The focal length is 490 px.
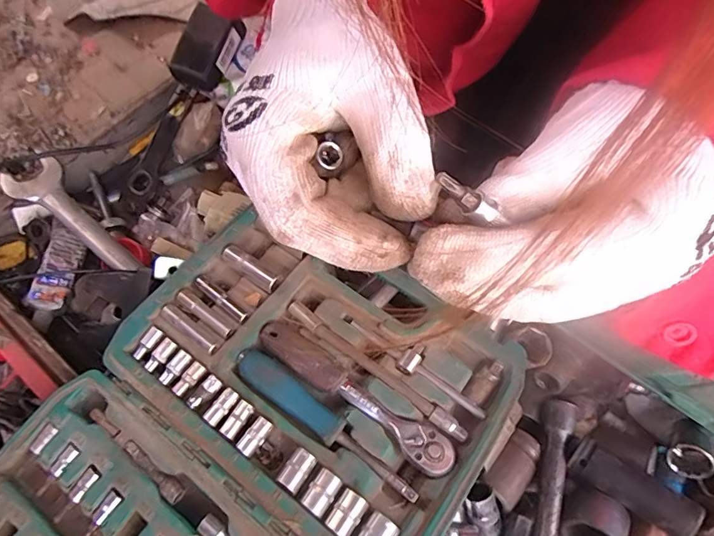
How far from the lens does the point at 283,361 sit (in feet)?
1.116

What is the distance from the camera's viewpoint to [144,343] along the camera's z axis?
33.5 centimetres

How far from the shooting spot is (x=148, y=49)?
159.9 centimetres

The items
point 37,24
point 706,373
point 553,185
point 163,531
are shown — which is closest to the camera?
point 553,185

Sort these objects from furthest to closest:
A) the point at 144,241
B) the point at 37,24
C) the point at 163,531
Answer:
the point at 37,24
the point at 144,241
the point at 163,531

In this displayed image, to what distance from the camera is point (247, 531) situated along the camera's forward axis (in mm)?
284

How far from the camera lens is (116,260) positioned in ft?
1.359

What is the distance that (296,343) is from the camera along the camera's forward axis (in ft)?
1.122

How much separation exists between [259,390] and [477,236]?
0.213 meters

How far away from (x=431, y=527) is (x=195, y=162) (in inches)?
15.82

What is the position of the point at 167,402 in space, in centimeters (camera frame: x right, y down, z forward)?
(-12.5, 8.8, 31.3)

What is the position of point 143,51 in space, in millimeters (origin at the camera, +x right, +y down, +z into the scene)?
(-717, -723, 1587)

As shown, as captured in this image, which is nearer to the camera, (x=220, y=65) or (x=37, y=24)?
(x=220, y=65)

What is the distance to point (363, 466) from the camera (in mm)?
312

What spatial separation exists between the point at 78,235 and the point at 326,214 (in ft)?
1.161

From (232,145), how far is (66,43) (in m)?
1.766

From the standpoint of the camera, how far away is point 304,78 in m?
0.188

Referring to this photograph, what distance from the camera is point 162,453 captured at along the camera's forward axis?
0.990ft

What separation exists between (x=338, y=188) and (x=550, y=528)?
29.0 centimetres

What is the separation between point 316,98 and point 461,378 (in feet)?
0.760

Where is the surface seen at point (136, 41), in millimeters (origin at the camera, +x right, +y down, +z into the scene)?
(-742, -761, 1589)

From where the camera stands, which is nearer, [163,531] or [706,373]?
[706,373]

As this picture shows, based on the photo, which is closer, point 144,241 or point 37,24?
point 144,241
